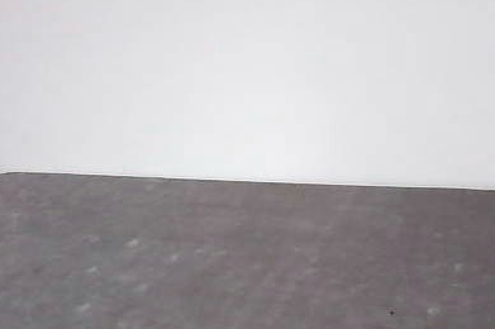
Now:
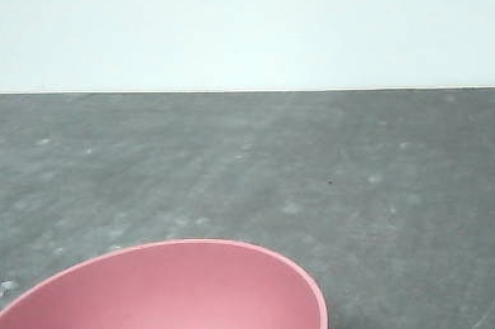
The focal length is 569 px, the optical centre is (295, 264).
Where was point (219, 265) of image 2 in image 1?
out of view
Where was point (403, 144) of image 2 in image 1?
[458, 266]
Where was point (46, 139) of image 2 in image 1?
[134, 240]
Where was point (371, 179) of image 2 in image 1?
[430, 310]
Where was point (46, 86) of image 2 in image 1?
[127, 171]
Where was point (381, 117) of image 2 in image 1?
[437, 226]
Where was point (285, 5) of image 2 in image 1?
[348, 113]
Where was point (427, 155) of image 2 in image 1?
[480, 282]
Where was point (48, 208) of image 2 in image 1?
out of view
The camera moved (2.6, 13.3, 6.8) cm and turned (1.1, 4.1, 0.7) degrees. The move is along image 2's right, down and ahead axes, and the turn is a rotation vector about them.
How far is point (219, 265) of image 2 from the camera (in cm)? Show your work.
Same point in image 1: out of view, so can't triangulate
Depth by eye ≈ 28.3 cm
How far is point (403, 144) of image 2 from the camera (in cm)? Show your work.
Same point in image 1: (458, 266)
Lens distortion: small
Corrected for the turn = (458, 266) rotated by (-1.1, -4.1, -0.7) degrees = (415, 275)
Disparity in y = 275 − 144 = 131 px
Pixels from centre = 275 − 264 = 11 px
Depth = (focal length × move down − pixels from centre × move ahead) / disparity = (569 × 13.3 − 11 × 6.8) / 131 = (7567.7 − 74.8) / 131 = 7492.9 / 131 = 57.2 cm
